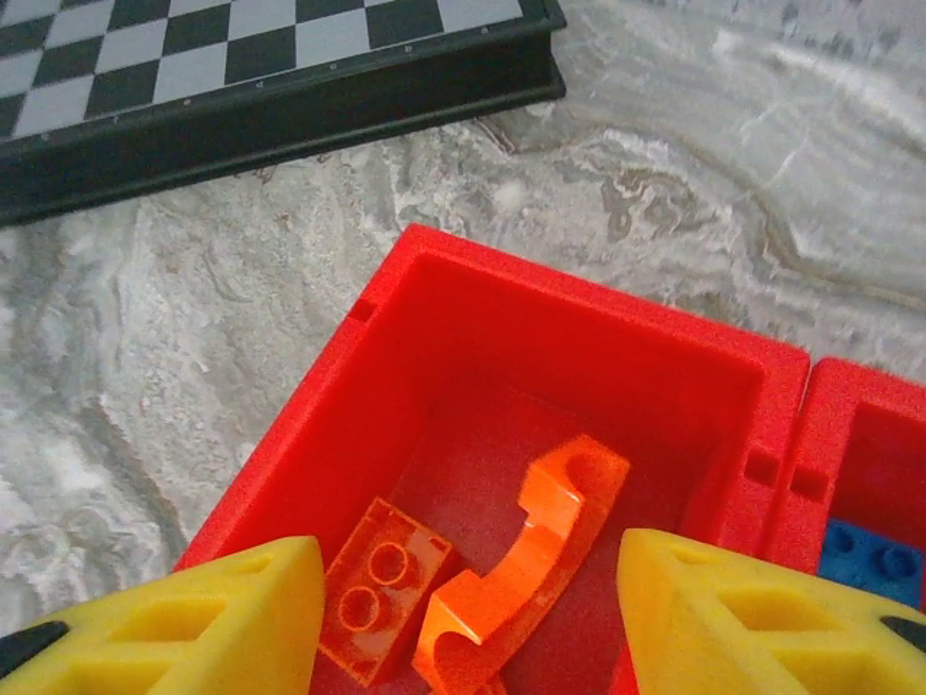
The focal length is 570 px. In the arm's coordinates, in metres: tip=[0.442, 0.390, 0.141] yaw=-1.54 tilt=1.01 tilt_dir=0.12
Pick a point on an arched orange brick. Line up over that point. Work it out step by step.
Arched orange brick: at (530, 558)
Going straight down, the gripper lands at: (510, 621)
Offset right in the picture ≈ 0.008 m
Offset up in the picture ≈ 0.019 m
Picture right, in the arm's axes = (cos(yaw), sin(yaw)) = (cos(-1.54), sin(-1.54)) = (0.031, -1.000)
Picture up, in the arm's axes = (-sin(yaw), cos(yaw)) = (1.000, 0.031)
Move = offset right × picture right + offset up × picture up = 0.008 × (0.031, -1.000) + 0.019 × (1.000, 0.031) = (0.019, -0.007) m
Target = tip + move = (0.442, 0.390) + (0.019, -0.007) = (0.461, 0.383) m
Length of the move = √(0.019² + (-0.007)²) = 0.02025 m
Already lined up (within 0.02 m)? 0.02025 ≥ 0.02, so no
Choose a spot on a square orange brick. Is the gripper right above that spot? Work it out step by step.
Square orange brick: at (379, 579)
Going straight down, the gripper lands at: (510, 621)
Offset right in the picture ≈ -0.040 m
Offset up in the picture ≈ 0.013 m
Picture right, in the arm's axes = (cos(yaw), sin(yaw)) = (cos(-1.54), sin(-1.54)) = (0.031, -1.000)
Picture up, in the arm's axes = (-sin(yaw), cos(yaw)) = (1.000, 0.031)
Move = offset right × picture right + offset up × picture up = -0.040 × (0.031, -1.000) + 0.013 × (1.000, 0.031) = (0.012, 0.040) m
Target = tip + move = (0.442, 0.390) + (0.012, 0.040) = (0.454, 0.430) m
Length of the move = √(0.012² + 0.040²) = 0.042 m
Lined up (within 0.02 m)? 0.042 ≥ 0.02, so no
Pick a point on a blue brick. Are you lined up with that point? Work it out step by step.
Blue brick: at (867, 558)
Going straight down, the gripper lands at: (510, 621)
Offset right in the picture ≈ 0.106 m
Offset up in the picture ≈ 0.015 m
Picture right, in the arm's axes = (cos(yaw), sin(yaw)) = (cos(-1.54), sin(-1.54)) = (0.031, -1.000)
Picture up, in the arm's axes = (-sin(yaw), cos(yaw)) = (1.000, 0.031)
Move = offset right × picture right + offset up × picture up = 0.106 × (0.031, -1.000) + 0.015 × (1.000, 0.031) = (0.018, -0.106) m
Target = tip + move = (0.442, 0.390) + (0.018, -0.106) = (0.460, 0.284) m
Length of the move = √(0.018² + (-0.106)²) = 0.108 m
Lined up (within 0.02 m)? 0.108 ≥ 0.02, so no
